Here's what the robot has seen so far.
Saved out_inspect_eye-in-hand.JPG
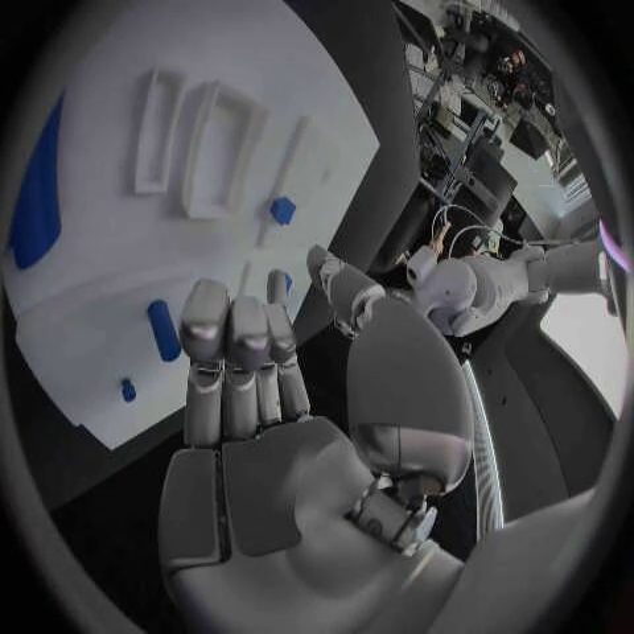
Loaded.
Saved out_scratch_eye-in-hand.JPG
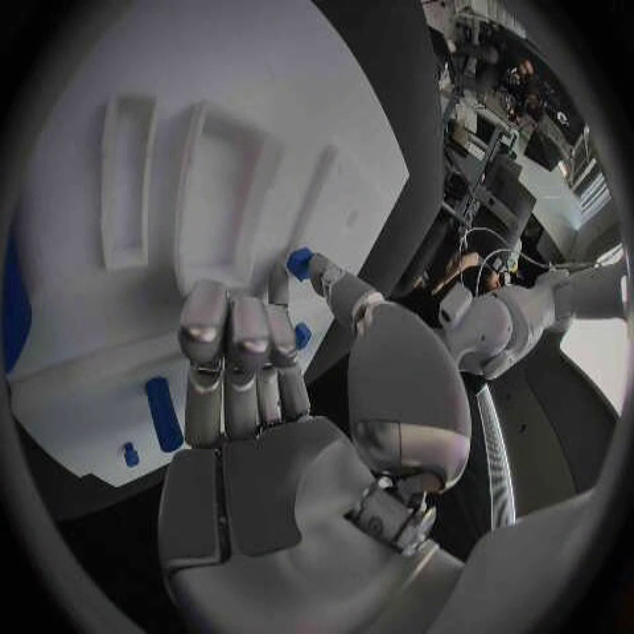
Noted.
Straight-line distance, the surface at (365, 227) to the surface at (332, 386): 937 mm.
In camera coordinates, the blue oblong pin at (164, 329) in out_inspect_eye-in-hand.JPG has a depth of 101 mm.
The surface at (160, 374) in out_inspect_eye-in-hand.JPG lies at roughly 159 mm from the camera.
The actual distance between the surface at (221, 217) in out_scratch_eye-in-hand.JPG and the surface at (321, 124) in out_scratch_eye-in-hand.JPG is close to 77 mm.
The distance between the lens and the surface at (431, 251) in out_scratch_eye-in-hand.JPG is 1168 mm.
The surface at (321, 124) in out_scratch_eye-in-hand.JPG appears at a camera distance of 87 mm.
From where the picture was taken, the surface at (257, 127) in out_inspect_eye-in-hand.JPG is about 94 mm away.
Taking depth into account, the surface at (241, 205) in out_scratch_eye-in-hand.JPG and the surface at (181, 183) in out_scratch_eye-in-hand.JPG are 36 mm apart.
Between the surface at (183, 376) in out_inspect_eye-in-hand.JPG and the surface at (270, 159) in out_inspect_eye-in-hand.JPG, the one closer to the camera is the surface at (270, 159) in out_inspect_eye-in-hand.JPG.
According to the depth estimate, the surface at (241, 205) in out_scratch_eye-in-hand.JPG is 90 mm from the camera.
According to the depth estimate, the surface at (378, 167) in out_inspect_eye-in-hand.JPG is 266 mm from the camera.
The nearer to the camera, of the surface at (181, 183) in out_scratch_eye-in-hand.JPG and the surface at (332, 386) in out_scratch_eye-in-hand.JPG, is the surface at (181, 183) in out_scratch_eye-in-hand.JPG.
